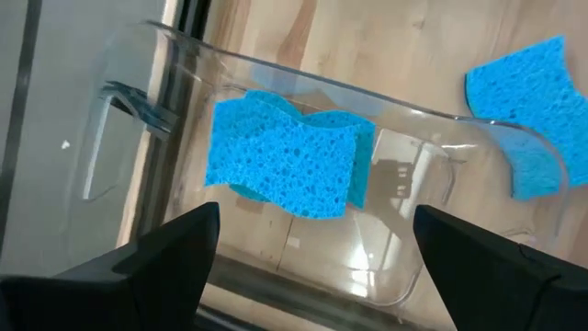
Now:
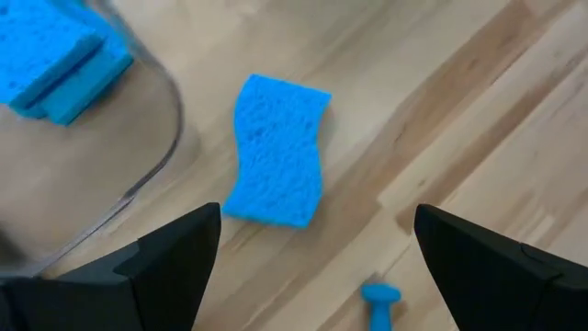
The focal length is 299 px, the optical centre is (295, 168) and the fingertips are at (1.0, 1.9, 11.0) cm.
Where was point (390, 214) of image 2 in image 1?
out of view
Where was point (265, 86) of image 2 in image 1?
[493, 72]
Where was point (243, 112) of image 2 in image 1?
[486, 106]
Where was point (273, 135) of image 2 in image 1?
[528, 109]
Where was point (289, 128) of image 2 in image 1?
[540, 92]
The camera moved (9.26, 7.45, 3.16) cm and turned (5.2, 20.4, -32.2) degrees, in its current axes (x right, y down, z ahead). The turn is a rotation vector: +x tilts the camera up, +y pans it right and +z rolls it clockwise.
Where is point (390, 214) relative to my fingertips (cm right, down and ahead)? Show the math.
In image 1: out of view, so can't triangulate
Estimated depth ≈ 24.7 cm
Right of the camera = (x − centre x) × depth / focal length = (390 − 295) × 24.7 / 299 = 7.8 cm
Down from the camera = (y − centre y) × depth / focal length = (214 − 168) × 24.7 / 299 = 3.8 cm
Offset = (right, down, depth) − fingertips = (7.8, 3.8, 24.7) − (1.0, 1.9, 11.0) = (6.8, 1.9, 13.7) cm
Would closing now pinch that exact spot? no
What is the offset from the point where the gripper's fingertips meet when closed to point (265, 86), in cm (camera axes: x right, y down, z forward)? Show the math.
In image 1: (493, 72)
Lens distortion: small
Without the rotation = (493, 72) rotated by (-5.2, -20.4, 32.2) degrees = (377, 186)
Parallax in x = 377 − 265 = 112 px
Pixels from centre = 377 − 295 = 82 px
Depth = (focal length × move right − pixels from centre × move ahead) / parallax = (299 × 9.26 − 82 × 3.16) / 112 = (2768.74 − 259.12) / 112 = 2509.62 / 112 = 22.4 cm
Right of the camera = (x − centre x) × depth / focal length = (265 − 295) × 22.4 / 299 = -2.2 cm
Down from the camera = (y − centre y) × depth / focal length = (86 − 168) × 22.4 / 299 = -6.1 cm
Offset = (right, down, depth) − fingertips = (-2.2, -6.1, 22.4) − (1.0, 1.9, 11.0) = (-3.2, -8.0, 11.4) cm
Would closing now pinch that exact spot? no
